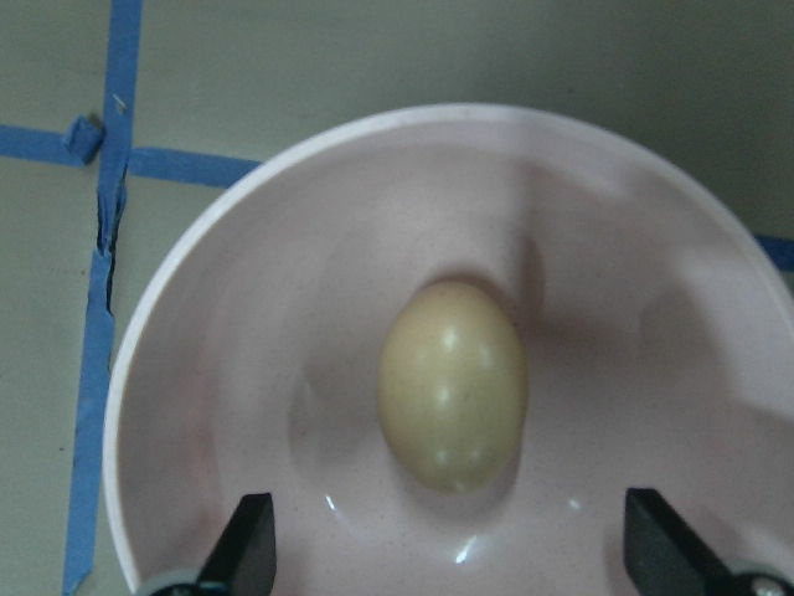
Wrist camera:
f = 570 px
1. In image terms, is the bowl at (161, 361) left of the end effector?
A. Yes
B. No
A
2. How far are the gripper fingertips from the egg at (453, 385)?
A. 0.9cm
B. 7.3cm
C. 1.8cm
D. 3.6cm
D
